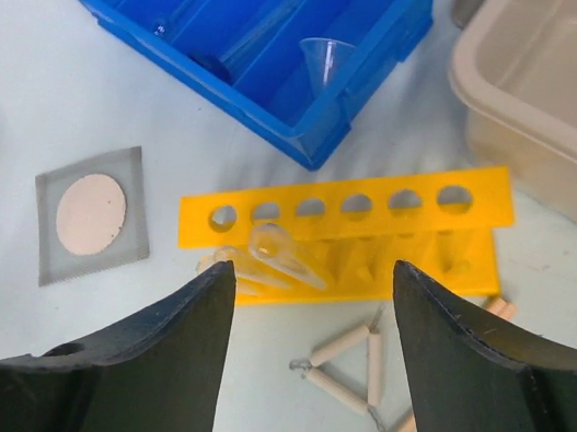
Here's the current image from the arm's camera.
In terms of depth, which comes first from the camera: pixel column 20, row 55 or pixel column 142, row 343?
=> pixel column 142, row 343
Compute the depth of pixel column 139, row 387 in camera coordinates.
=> 7.2 centimetres
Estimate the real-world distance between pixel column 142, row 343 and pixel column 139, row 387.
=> 1.0 centimetres
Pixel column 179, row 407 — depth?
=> 9.1 centimetres
